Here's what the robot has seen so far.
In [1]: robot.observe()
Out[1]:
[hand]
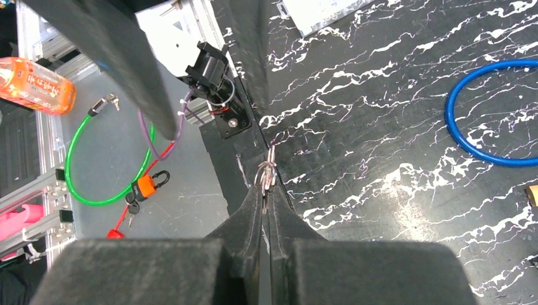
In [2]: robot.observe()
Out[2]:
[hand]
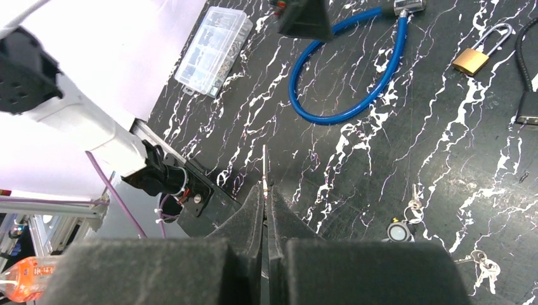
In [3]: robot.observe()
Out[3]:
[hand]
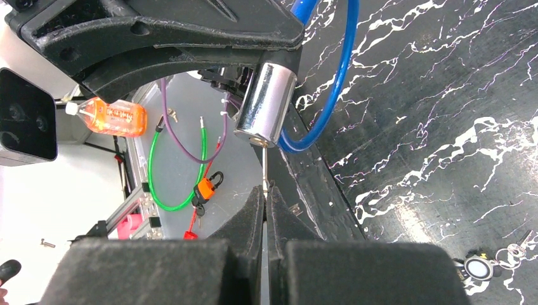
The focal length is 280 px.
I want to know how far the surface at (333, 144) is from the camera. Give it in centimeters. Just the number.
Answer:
45.9
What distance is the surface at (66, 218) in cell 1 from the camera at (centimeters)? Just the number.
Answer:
64.6
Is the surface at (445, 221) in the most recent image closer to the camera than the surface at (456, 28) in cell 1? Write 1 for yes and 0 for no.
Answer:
1
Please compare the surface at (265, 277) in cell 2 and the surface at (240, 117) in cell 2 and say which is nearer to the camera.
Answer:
surface at (265, 277) in cell 2
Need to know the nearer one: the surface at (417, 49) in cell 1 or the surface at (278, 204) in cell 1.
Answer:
surface at (278, 204) in cell 1
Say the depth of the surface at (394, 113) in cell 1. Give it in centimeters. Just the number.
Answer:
49.0
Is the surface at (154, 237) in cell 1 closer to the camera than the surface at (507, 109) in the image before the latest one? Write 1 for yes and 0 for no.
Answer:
0
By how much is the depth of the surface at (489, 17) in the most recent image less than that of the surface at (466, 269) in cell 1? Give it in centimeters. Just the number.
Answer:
6.3
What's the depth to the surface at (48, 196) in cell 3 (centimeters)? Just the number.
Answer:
205.5
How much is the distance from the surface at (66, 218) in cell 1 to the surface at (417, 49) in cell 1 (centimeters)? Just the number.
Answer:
84.4
